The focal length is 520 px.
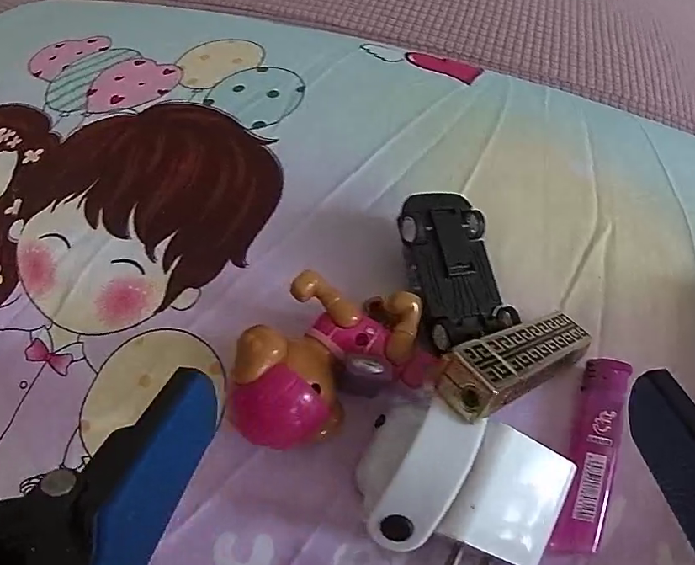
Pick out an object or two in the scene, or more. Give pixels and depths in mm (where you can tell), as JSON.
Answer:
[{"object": "gold patterned lighter", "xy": [511, 363], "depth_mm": 159}, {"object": "overturned black toy car", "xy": [452, 270], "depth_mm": 195}, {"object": "purple lighter", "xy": [595, 460], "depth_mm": 171}, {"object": "pink toy dog", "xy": [321, 367], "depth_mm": 174}, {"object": "cartoon-printed bench", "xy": [2, 493]}, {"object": "white charger", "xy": [506, 502], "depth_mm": 148}]

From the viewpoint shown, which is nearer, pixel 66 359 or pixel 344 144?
pixel 66 359

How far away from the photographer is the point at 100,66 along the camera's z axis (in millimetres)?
303

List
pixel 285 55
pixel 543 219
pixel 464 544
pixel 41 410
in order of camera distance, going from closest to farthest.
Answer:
1. pixel 464 544
2. pixel 41 410
3. pixel 543 219
4. pixel 285 55

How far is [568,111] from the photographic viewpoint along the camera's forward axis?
292mm

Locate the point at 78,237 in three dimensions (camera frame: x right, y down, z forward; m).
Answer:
(-0.133, -0.019, 0.230)

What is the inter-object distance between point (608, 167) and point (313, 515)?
0.235m

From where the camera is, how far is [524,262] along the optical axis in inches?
8.93

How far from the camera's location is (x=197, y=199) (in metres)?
0.242

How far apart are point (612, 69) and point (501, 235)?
0.220 metres

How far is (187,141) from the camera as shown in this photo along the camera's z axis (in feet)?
0.864

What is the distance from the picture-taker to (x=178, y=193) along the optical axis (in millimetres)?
244

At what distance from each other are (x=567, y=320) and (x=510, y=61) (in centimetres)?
22.9

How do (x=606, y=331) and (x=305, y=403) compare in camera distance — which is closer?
(x=305, y=403)

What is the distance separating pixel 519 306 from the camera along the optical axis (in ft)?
0.706

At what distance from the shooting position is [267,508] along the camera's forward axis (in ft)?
0.572

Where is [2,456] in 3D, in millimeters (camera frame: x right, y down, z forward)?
(-148, 76, 175)
